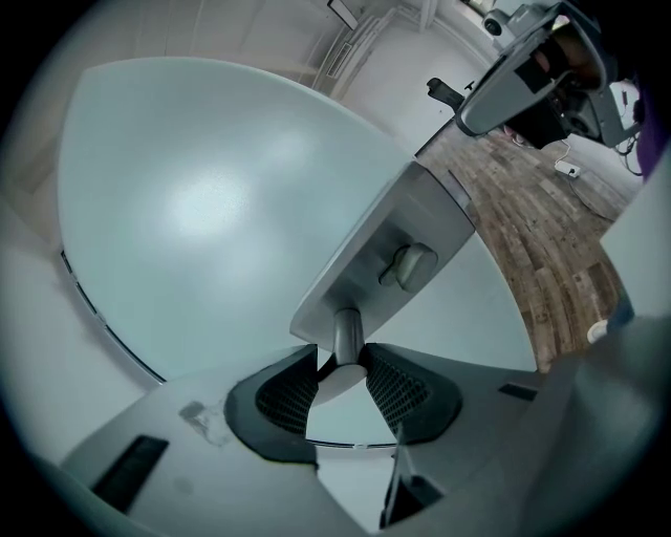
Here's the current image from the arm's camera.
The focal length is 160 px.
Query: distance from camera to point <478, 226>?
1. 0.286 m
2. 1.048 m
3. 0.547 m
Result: 2.
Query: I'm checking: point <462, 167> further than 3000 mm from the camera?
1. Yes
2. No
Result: 2.
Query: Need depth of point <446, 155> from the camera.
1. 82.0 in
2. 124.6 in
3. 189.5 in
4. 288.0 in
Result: 1.
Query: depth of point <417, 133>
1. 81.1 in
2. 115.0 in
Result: 2.
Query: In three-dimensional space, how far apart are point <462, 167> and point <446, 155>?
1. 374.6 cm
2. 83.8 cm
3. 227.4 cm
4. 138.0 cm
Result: 2.
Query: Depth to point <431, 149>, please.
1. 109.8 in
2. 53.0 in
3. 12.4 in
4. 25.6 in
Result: 1.
